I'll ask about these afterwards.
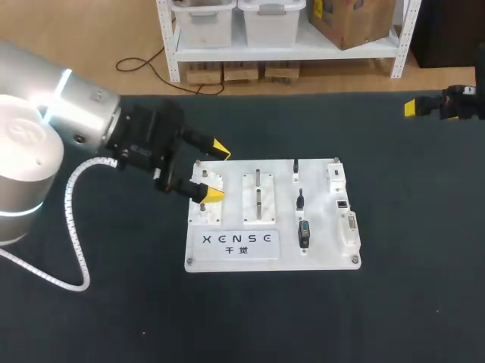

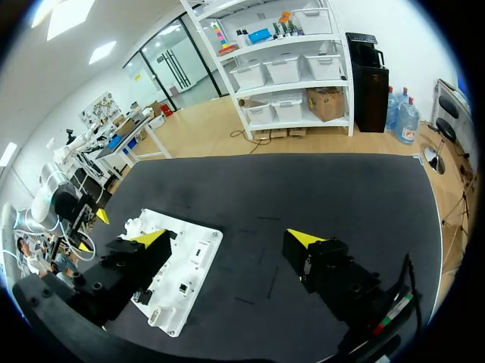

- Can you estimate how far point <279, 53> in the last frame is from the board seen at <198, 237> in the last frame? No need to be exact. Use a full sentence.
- Taking depth into account, the board seen at <198, 237> in the last frame and point <279, 53> in the last frame are 177 centimeters apart.
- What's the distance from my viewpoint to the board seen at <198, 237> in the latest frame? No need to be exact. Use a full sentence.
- The board seen at <198, 237> in the latest frame sits 31 centimeters from the camera.
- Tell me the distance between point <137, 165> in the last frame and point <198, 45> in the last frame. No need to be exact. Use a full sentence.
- The segment joining point <137, 165> in the last frame and point <198, 45> in the last frame has a length of 279 centimeters.
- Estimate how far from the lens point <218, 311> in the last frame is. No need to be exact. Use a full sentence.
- Point <218, 311> in the last frame has a depth from the camera of 20 centimeters.
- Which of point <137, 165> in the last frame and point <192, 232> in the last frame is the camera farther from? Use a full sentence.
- From the camera's viewpoint, the farther of point <137, 165> in the last frame and point <192, 232> in the last frame is point <137, 165> in the last frame.
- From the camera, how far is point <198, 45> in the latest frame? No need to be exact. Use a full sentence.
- Point <198, 45> in the latest frame sits 216 centimeters from the camera.
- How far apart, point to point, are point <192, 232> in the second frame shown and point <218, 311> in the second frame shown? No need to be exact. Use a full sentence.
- The actual distance between point <192, 232> in the second frame shown and point <218, 311> in the second frame shown is close to 17 centimeters.
